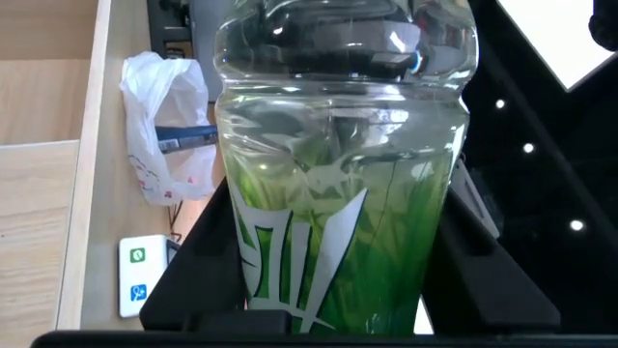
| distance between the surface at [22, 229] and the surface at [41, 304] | 81mm |
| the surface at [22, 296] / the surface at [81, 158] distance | 152mm |
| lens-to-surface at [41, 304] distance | 281mm |
